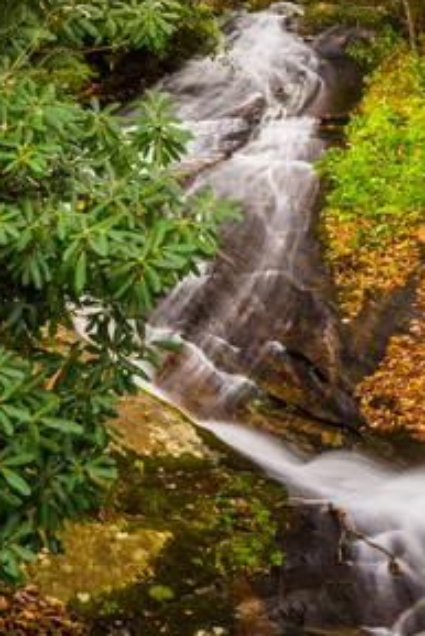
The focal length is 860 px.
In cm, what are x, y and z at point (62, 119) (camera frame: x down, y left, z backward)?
(-85, 63, -368)

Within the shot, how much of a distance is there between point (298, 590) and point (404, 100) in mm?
10023

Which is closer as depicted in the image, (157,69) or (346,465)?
(346,465)

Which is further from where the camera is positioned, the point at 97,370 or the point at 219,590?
the point at 219,590

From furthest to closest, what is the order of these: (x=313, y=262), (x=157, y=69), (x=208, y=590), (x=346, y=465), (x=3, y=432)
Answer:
(x=157, y=69)
(x=313, y=262)
(x=346, y=465)
(x=208, y=590)
(x=3, y=432)

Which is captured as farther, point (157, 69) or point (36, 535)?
point (157, 69)

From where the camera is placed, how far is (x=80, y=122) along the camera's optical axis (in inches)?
161

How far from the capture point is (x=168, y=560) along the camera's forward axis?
645 centimetres

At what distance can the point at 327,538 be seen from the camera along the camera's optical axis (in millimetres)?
7345

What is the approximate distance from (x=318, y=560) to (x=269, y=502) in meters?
0.69

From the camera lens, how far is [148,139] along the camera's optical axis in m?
4.00

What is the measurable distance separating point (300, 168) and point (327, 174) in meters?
0.55

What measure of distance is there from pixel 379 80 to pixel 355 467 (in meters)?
9.09

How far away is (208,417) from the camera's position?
367 inches

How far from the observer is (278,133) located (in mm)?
14704

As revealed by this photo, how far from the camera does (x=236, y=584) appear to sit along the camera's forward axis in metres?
6.45

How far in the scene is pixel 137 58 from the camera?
1682cm

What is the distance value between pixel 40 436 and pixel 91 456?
1.31 feet

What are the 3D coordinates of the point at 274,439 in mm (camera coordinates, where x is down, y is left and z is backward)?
(1253, -657, -9072)

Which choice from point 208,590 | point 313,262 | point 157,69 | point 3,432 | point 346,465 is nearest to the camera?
point 3,432

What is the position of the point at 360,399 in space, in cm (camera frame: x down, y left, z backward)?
(91, -167, -966)

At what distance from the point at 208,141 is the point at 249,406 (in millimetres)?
6412

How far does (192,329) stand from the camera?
10.5 metres
